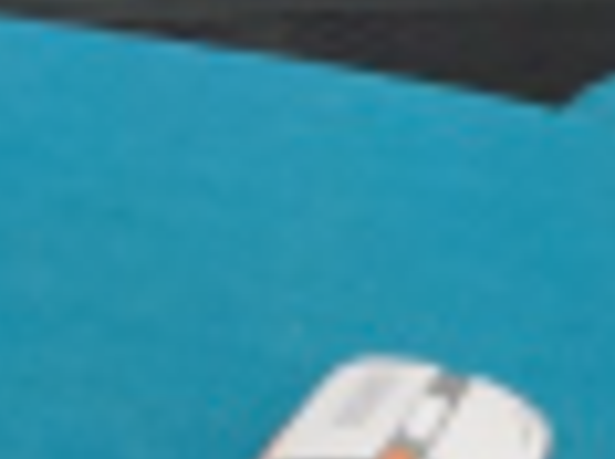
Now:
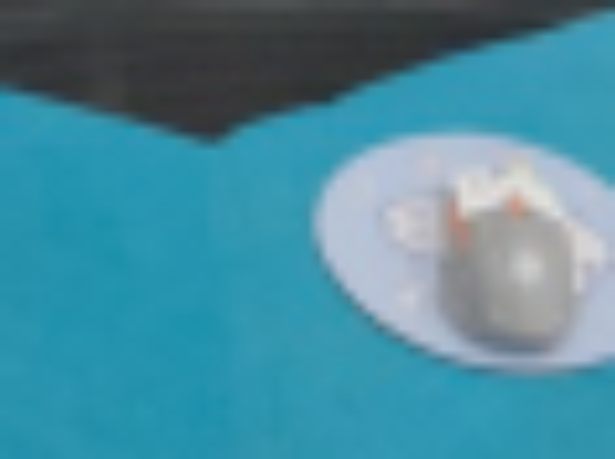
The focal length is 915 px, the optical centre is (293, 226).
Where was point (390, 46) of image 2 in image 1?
out of view
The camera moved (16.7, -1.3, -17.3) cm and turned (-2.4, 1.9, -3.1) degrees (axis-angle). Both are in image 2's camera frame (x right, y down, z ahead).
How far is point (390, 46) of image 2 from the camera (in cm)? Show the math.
Same point in image 1: out of view, so can't triangulate
Depth by eye: about 91.4 cm
